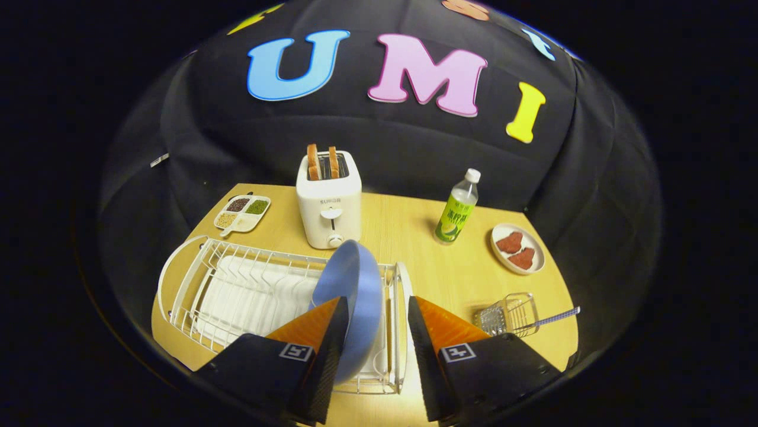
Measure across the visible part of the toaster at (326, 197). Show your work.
Physical size ≈ 11.1 cm
Edge pixels: (297, 197), (361, 197)
Size in pixels = 361 − 297 = 64 px
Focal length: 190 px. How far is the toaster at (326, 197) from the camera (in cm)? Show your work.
Depth = focal length × physical size ÷ size in pixels = 190 × 11.1 ÷ 64 = 33.0 cm
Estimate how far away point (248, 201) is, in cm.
46.2
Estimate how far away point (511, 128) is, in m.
0.502
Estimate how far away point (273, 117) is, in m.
0.418
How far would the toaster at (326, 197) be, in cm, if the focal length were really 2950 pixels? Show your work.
Depth = focal length × physical size ÷ size in pixels = 2950 × 11.1 ÷ 64 = 511.6 cm
